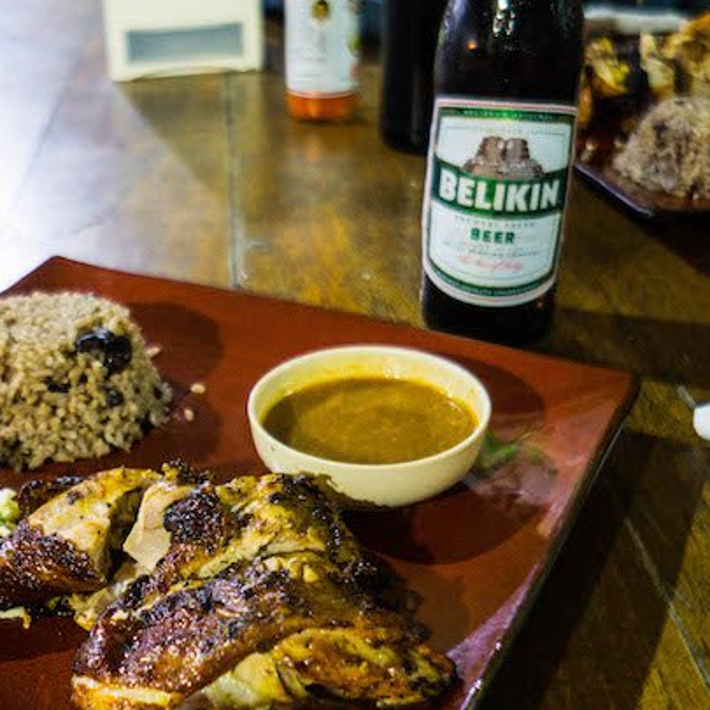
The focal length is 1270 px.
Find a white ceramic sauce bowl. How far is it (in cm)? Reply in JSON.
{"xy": [372, 475], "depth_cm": 41.9}
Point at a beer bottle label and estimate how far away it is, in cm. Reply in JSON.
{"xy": [497, 198], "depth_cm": 49.1}
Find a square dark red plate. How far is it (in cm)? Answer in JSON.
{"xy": [13, 681], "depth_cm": 37.9}
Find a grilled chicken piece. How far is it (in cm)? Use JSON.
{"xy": [200, 602], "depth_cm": 35.9}
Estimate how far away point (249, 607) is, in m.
0.349
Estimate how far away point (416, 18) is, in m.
0.702
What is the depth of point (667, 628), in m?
0.395
